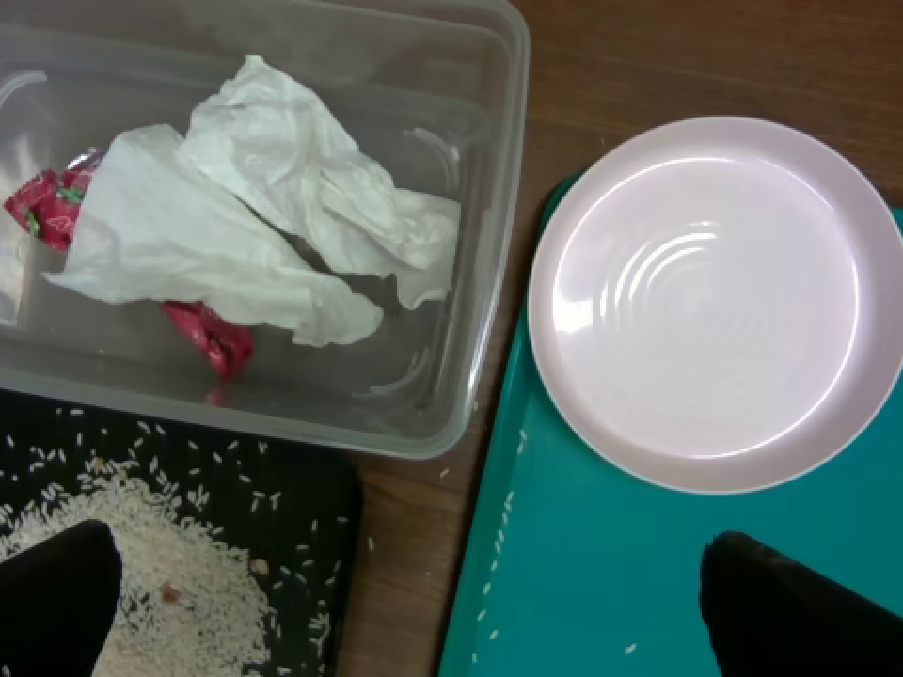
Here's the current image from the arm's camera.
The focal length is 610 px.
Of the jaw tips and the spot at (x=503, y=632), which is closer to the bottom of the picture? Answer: the spot at (x=503, y=632)
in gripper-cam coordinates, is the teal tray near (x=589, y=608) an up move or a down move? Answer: down
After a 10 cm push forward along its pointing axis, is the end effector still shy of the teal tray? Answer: yes
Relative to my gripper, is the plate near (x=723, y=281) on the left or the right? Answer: right
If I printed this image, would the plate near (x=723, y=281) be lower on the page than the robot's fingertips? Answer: no
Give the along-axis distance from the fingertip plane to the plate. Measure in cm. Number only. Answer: 23.3
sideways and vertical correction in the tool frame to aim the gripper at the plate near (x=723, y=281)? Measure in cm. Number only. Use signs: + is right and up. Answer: 16.4, -4.1
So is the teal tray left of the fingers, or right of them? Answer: right
